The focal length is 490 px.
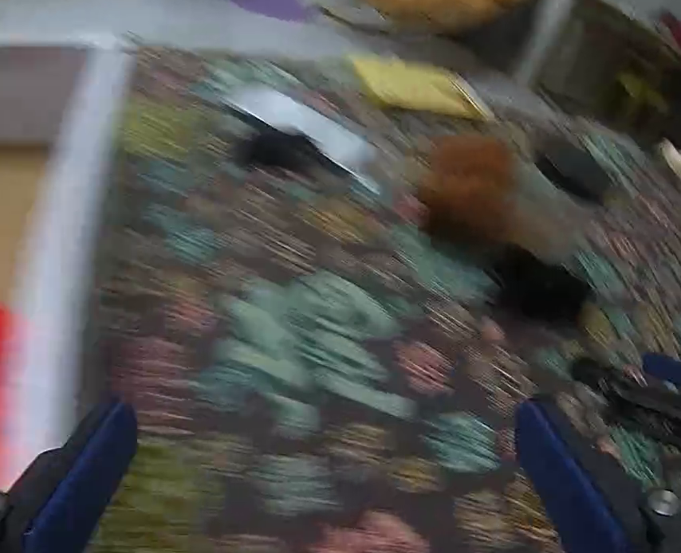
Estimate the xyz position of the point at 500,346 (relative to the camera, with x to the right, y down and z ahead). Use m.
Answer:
(0.128, 0.056, 0.377)

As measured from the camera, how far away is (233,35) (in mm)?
1964

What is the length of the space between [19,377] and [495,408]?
0.299 metres

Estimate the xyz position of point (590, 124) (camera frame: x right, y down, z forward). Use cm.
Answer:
(51.3, -30.5, 87.9)

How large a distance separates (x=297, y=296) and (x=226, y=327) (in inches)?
2.34

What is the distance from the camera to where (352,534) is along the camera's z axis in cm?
24.5

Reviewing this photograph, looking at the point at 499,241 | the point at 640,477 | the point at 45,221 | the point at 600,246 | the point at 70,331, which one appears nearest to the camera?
the point at 70,331

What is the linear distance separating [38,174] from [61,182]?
0.534 feet

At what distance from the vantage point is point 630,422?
0.742 ft

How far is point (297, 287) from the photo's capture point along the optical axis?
357 mm

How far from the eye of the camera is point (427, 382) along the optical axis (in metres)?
0.333

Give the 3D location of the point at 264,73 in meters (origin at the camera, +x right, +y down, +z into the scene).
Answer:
(-0.094, -0.254, 0.576)

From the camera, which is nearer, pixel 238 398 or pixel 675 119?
pixel 238 398

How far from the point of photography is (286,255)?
0.375 m

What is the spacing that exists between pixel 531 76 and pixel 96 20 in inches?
90.81

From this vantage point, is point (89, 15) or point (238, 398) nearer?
point (238, 398)

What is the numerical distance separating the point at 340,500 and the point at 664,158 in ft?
4.006

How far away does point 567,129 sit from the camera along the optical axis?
0.798 m

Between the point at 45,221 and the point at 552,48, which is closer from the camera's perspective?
the point at 45,221

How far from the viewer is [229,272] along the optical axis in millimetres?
347

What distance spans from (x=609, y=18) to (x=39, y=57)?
2617mm

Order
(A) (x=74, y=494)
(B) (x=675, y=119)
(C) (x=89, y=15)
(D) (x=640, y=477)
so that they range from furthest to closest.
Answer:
(B) (x=675, y=119) → (C) (x=89, y=15) → (D) (x=640, y=477) → (A) (x=74, y=494)

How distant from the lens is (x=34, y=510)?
0.210 feet
